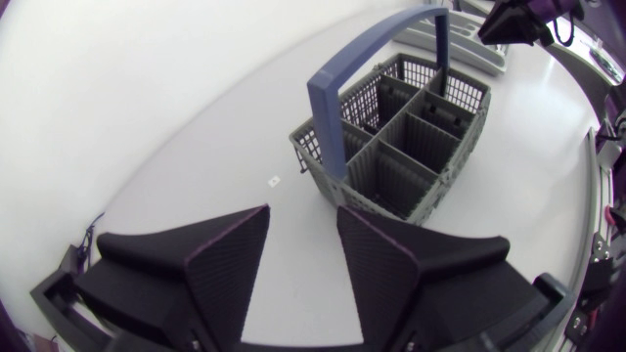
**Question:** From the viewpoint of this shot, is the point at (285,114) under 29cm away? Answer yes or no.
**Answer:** no

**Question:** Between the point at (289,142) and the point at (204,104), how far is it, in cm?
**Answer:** They're about 34.7cm apart.

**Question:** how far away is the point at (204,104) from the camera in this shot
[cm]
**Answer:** 58.7cm from the camera.

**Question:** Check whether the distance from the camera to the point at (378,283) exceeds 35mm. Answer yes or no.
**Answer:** yes

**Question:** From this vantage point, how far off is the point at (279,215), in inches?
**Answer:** Depth: 12.4in.

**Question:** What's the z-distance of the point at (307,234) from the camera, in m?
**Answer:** Approximately 0.284m.

